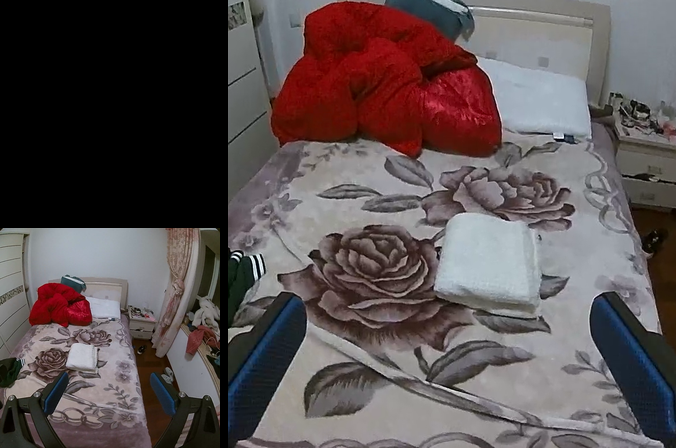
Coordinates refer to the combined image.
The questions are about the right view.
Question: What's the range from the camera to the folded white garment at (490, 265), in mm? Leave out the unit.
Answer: 912

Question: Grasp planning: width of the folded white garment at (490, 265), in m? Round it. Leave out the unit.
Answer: 0.27

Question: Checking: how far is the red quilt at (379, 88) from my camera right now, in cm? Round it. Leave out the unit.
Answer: 139

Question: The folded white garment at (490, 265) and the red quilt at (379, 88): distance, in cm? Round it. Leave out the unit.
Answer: 87

